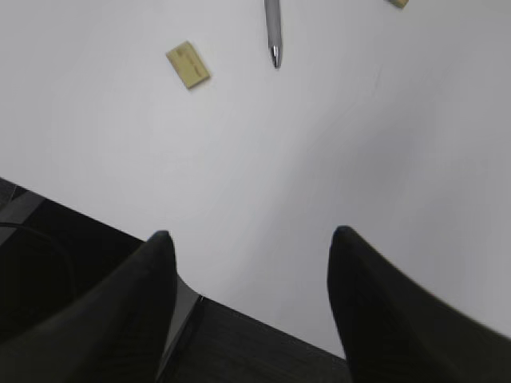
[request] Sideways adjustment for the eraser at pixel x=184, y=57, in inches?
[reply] 2.0 left
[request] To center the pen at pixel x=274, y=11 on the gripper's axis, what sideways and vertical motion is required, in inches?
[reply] 0.8 right, 2.5 up
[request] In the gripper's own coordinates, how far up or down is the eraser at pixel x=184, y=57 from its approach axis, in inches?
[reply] 1.2 up
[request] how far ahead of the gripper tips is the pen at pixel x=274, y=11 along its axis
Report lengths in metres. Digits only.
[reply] 0.229
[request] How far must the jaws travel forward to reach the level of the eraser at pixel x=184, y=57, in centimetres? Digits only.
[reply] 22.0
